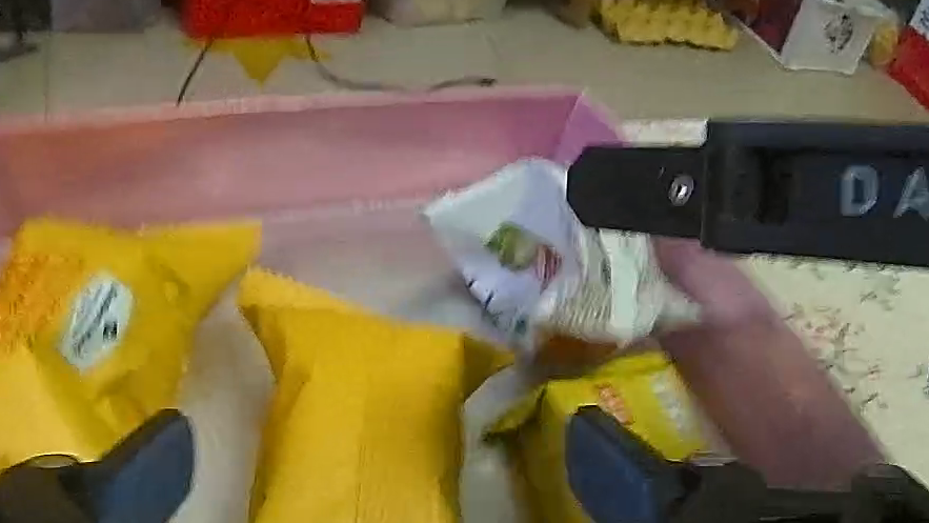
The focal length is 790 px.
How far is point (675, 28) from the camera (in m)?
1.204
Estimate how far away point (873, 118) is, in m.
1.225
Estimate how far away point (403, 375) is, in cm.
17.0
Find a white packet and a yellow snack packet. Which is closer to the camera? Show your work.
White packet: at (546, 273), depth: about 22.0 cm
Yellow snack packet: at (78, 344), depth: about 15.7 cm
Compare the depths: 15.7 < 22.0
Closer to the camera: yellow snack packet
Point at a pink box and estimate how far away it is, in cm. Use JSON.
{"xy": [341, 174], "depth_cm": 26.1}
